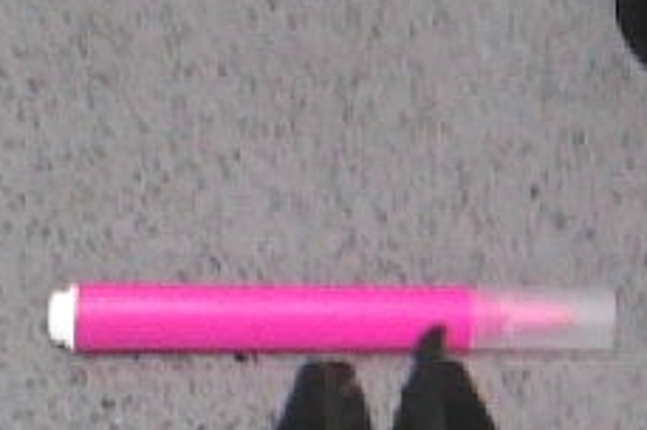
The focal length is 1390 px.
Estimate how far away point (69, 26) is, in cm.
39.5
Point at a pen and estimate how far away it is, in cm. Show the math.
Pixel: (94, 318)
Opposite edges: (49, 318), (614, 318)
Span in pixels = 614 − 49 = 565 px
Actual span ≈ 13.4 cm
Distance = focal length × actual span / span in pixels = 1390 × 13.4 / 565 = 33.0 cm
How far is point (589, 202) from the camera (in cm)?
37.5
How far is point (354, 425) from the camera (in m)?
0.099
